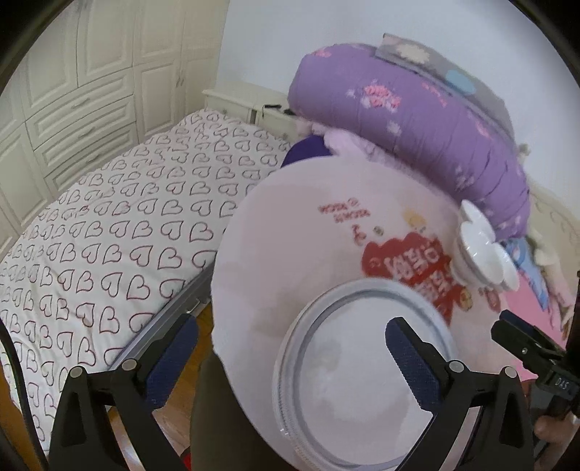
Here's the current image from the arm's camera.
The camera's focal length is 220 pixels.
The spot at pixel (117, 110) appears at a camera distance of 0.919 m.
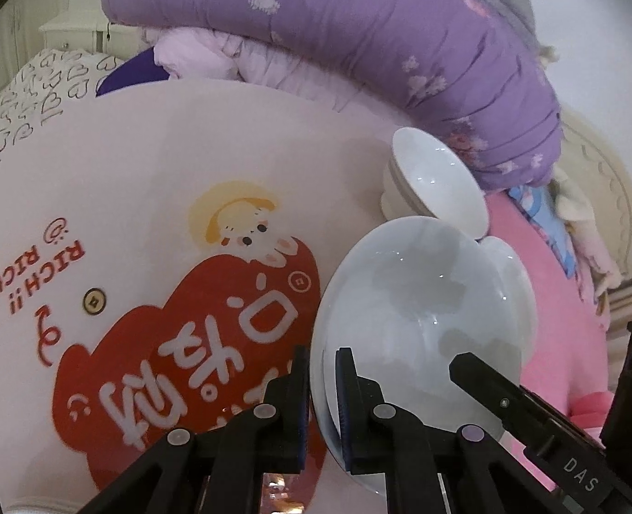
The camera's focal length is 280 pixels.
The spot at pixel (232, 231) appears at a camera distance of 0.200 m.
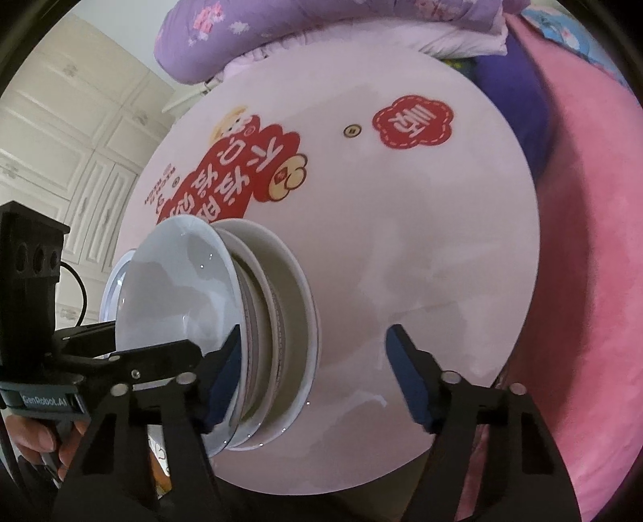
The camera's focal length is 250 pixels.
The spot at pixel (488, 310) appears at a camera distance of 0.115 m.
